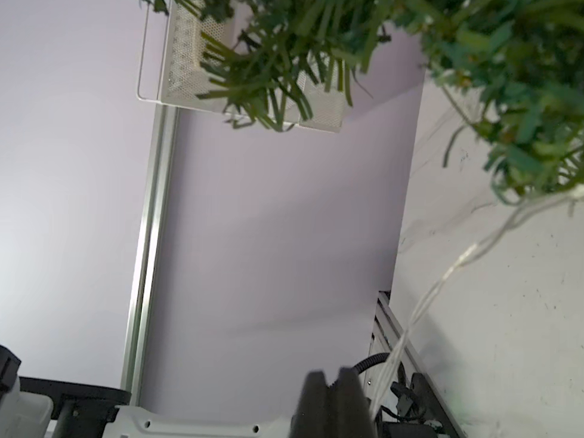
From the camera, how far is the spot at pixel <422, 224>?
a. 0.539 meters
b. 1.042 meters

a

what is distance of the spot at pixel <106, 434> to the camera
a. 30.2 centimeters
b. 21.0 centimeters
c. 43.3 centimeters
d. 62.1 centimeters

c

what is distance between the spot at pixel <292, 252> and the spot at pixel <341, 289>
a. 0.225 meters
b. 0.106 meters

b

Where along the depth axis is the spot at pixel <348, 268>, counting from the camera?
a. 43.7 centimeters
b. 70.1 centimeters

b

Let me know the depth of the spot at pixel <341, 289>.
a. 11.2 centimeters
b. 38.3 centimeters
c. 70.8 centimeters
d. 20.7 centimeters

c

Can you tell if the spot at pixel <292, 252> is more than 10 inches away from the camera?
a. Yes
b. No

a

